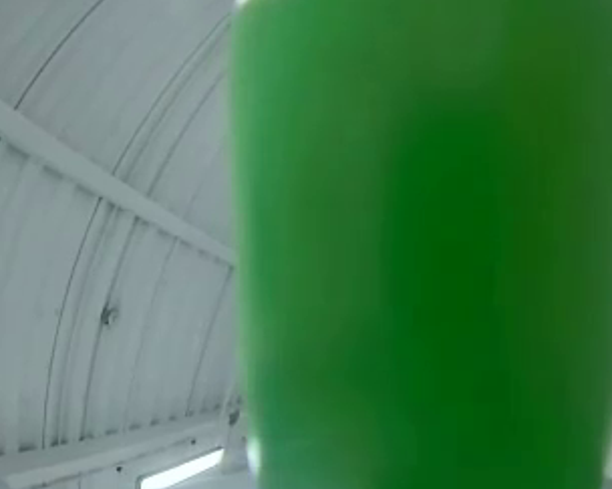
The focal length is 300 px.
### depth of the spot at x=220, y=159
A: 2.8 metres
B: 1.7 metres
A

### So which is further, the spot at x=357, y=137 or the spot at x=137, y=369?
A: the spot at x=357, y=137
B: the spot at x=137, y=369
B

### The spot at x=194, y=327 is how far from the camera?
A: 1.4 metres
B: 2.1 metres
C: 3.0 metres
C

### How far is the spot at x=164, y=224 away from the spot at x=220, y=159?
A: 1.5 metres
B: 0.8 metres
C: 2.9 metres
B

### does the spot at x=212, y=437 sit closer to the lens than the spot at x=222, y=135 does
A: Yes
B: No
B

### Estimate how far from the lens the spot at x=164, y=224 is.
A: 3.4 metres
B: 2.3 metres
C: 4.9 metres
B

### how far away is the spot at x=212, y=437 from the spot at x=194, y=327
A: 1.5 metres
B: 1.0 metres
A

